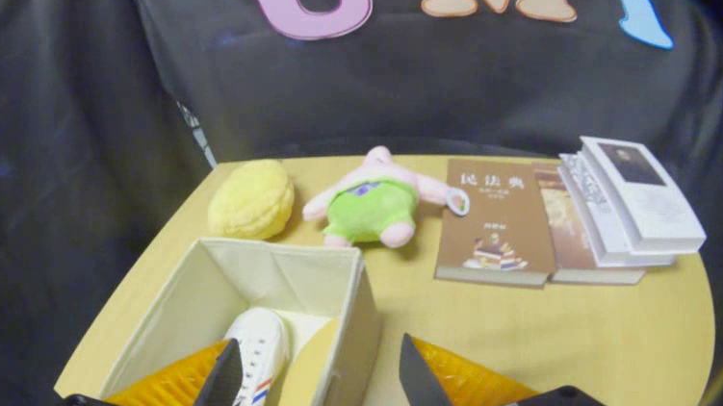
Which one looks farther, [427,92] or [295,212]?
[427,92]

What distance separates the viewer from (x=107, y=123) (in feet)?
1.914

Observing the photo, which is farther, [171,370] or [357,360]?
[357,360]

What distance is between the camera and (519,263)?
384 millimetres

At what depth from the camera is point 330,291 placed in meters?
0.332

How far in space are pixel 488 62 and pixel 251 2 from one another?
59.8cm

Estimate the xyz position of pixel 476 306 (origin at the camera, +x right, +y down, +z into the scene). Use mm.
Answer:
(158, 155, 385)

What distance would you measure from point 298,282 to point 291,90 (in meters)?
0.635

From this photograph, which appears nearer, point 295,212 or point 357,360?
point 357,360

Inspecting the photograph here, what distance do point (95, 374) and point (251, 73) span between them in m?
0.878

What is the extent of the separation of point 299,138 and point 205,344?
2.260ft

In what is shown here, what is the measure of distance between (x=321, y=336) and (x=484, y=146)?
66.5cm

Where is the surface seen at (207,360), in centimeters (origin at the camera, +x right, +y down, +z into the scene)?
(-6.4, 7.6, 10.6)

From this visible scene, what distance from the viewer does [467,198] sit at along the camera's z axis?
0.493m

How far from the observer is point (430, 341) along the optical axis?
35.7 centimetres

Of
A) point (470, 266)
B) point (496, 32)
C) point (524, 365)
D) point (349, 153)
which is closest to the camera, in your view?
point (524, 365)

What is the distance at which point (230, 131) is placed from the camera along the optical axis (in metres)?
0.877

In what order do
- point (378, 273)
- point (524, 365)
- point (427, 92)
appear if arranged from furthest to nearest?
point (427, 92), point (378, 273), point (524, 365)

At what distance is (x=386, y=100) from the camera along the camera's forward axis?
75.5cm

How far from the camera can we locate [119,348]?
372 mm

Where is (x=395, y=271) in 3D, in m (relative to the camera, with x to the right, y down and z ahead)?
(0.051, 0.115, 0.454)

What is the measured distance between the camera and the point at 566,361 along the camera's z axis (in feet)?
0.946

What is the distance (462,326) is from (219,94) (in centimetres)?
87.6
